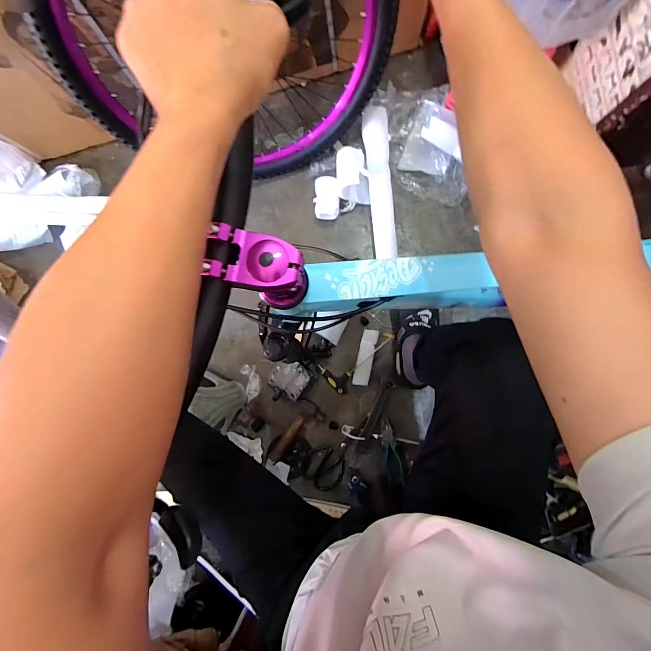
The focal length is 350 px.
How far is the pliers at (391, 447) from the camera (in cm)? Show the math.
Opposite edges: (387, 418), (393, 483)
Actual size across the line of sight ≈ 17.0 cm
Size in pixels = √((393 − 387)² + (483 − 418)²) = 65 px
Depth = focal length × actual size ÷ size in pixels = 350 × 17.0 ÷ 65 = 91.5 cm
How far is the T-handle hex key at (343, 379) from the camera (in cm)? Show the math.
Opposite edges: (321, 374), (393, 338)
Actual size across the line of sight ≈ 21.3 cm
Size in pixels = √((393 − 321)² + (374 − 338)²) = 80 px
Depth = focal length × actual size ÷ size in pixels = 350 × 21.3 ÷ 80 = 93.2 cm
